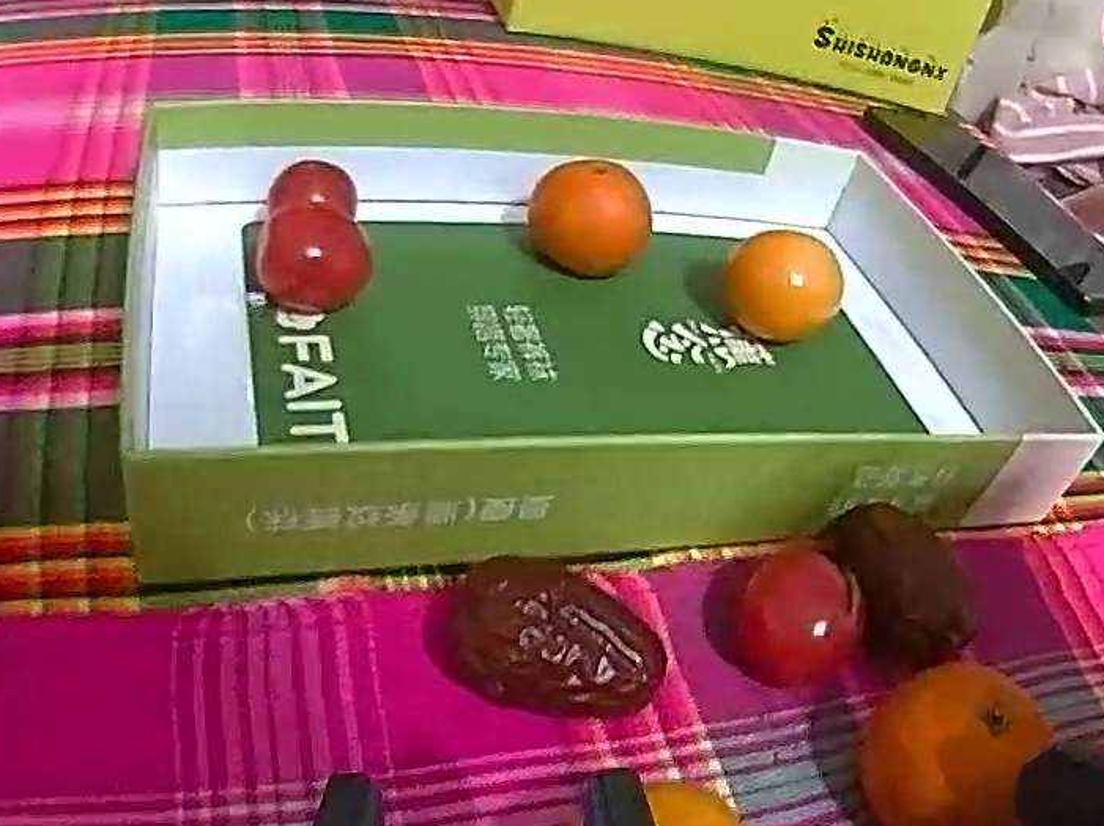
Operator: If the camera were level and pointing due north, would the red tomato at 794,626 be toward the west or east?
Robot: East
Operator: A tool is carried from the red tomato at 794,626 straight over to the brown wrinkled date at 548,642. Does it head right or left in the picture?
Robot: Left
